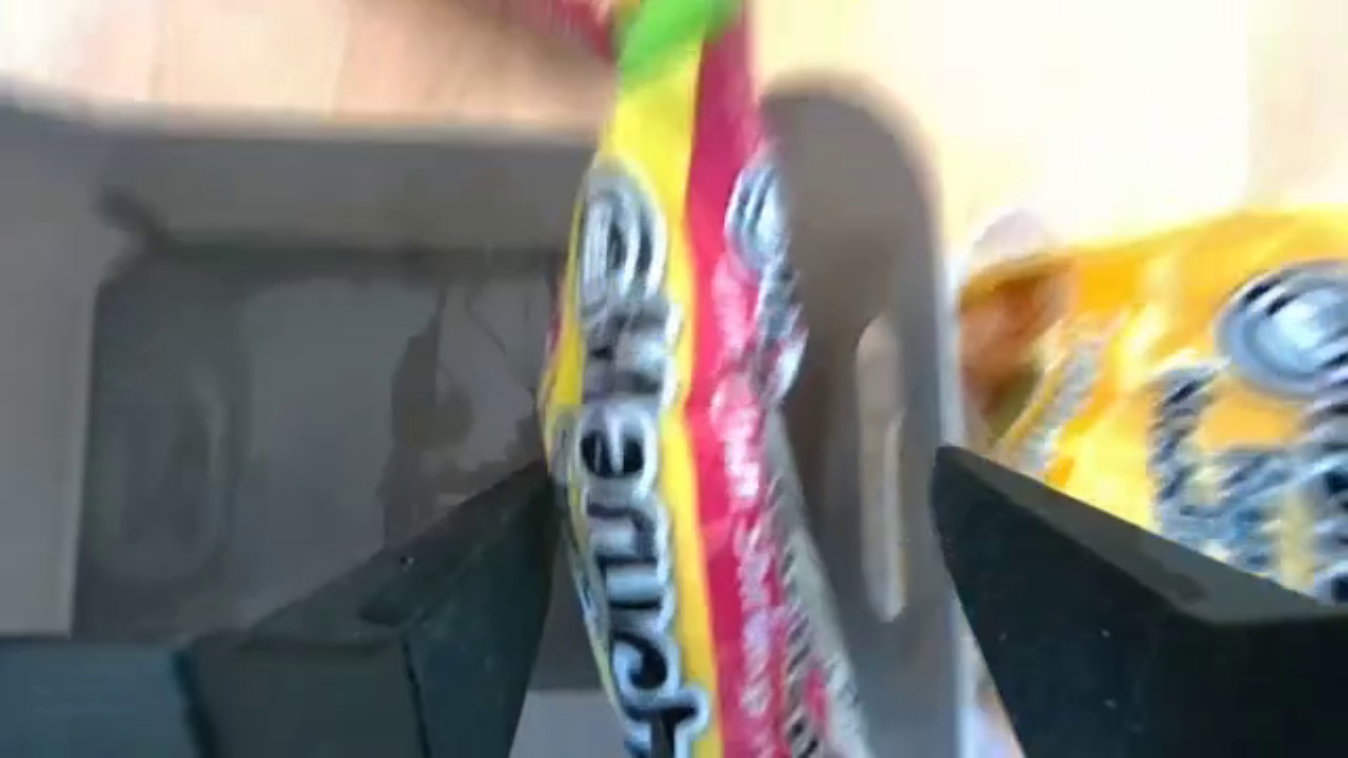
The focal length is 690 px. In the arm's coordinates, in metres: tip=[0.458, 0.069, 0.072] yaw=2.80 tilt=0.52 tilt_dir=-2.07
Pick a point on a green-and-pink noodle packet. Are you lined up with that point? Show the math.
Green-and-pink noodle packet: pixel (664, 422)
Where the gripper would land: (741, 499)
Gap right in the image: about -0.014 m
Gap up in the image: about 0.010 m
Image right, in the arm's axes = (cos(yaw), sin(yaw)) = (cos(2.80), sin(2.80)) = (-0.942, 0.335)
Image up, in the arm's axes = (-sin(yaw), cos(yaw)) = (-0.335, -0.942)
Move = gap right * image right + gap up * image up = -0.014 * (-0.942, 0.335) + 0.010 * (-0.335, -0.942) = (0.010, -0.014) m
New position = tip + move = (0.458, 0.069) + (0.010, -0.014) = (0.468, 0.055) m
Length of the move = sqrt(0.010^2 + (-0.014)^2) = 0.017 m
Lined up (within 0.02 m)? 0.017 < 0.02, so yes
